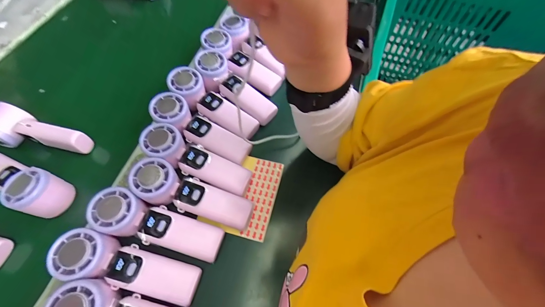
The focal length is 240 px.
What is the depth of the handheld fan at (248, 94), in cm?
42.2
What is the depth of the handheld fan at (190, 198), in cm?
33.0
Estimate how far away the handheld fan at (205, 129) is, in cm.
37.0
